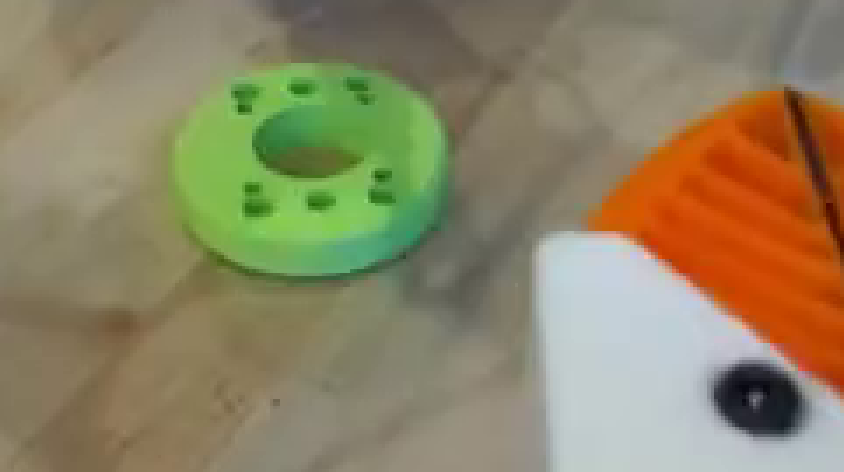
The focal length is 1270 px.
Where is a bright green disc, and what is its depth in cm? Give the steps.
Pixel: (316, 148)
Edges: (173, 169), (450, 169)
Apparent size = 450 − 173 = 277 px
True size ≈ 8.8 cm
Depth = focal length × true size ÷ apparent size = 1270 × 8.8 ÷ 277 = 40.3 cm
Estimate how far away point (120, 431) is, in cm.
34.7
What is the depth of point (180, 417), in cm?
35.1
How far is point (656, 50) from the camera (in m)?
0.502
